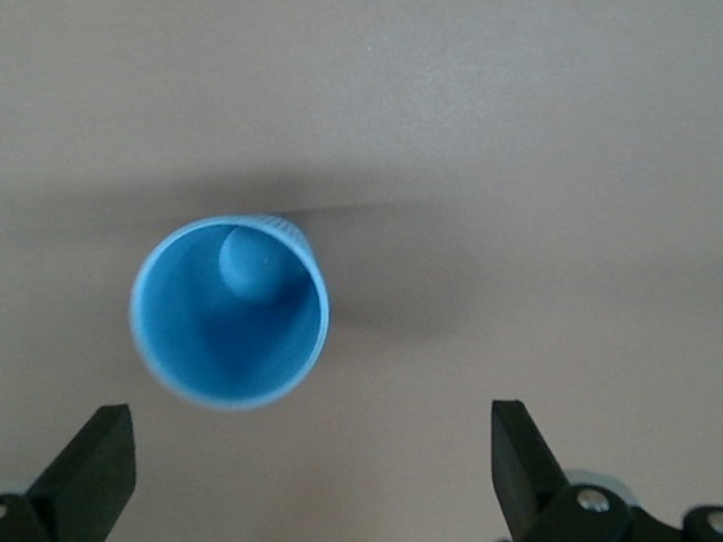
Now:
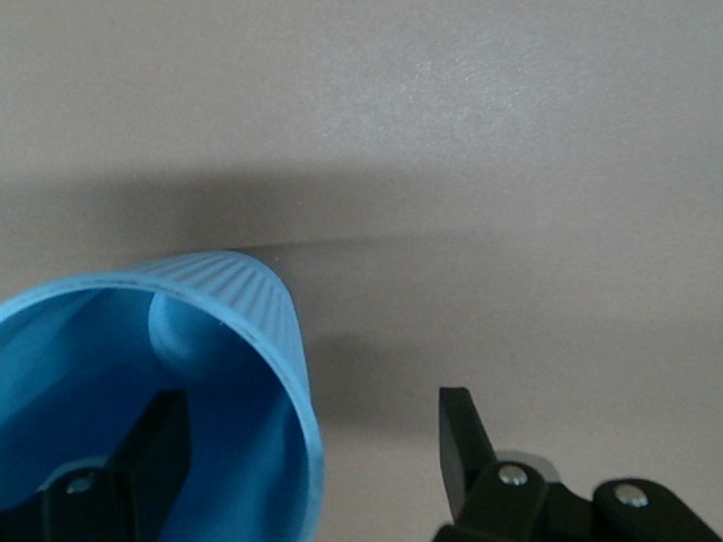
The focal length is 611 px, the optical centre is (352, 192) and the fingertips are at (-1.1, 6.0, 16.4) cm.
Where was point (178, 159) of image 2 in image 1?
[235, 158]
